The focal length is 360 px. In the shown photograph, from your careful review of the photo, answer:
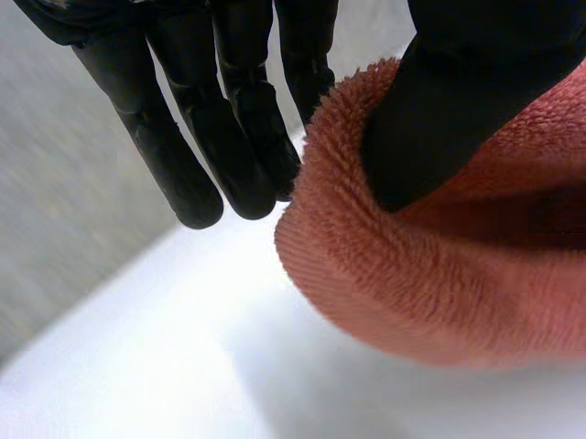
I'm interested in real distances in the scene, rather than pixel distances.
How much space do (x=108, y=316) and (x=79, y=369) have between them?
87 mm

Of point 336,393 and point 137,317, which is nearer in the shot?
point 336,393

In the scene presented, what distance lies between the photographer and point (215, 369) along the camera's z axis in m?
0.336

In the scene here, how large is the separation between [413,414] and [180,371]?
9.00 inches

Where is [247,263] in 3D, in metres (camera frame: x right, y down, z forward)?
(-0.057, 0.051, 0.444)

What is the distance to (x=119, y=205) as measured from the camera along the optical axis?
61.3cm

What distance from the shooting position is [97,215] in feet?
1.971

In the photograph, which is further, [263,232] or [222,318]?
[263,232]

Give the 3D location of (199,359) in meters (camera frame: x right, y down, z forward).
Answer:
(-0.094, 0.137, 0.357)

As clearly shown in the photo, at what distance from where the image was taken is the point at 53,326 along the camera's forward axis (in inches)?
23.69

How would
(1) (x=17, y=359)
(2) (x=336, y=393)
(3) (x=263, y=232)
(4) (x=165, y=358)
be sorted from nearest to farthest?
(2) (x=336, y=393) → (4) (x=165, y=358) → (3) (x=263, y=232) → (1) (x=17, y=359)

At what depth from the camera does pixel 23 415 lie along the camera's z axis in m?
0.436

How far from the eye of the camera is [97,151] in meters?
0.580

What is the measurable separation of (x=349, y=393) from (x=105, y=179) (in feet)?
1.722

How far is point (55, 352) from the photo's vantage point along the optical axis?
526 millimetres

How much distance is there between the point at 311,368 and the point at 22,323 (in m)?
0.548

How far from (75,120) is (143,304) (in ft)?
1.009

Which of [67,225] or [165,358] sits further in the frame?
[67,225]

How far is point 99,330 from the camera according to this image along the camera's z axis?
1.671ft

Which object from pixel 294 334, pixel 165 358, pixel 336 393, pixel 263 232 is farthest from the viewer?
pixel 263 232

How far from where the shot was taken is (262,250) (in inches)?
17.72

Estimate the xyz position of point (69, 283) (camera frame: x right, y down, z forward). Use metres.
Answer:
(-0.380, 0.104, 0.603)

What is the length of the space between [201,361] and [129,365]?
0.372ft
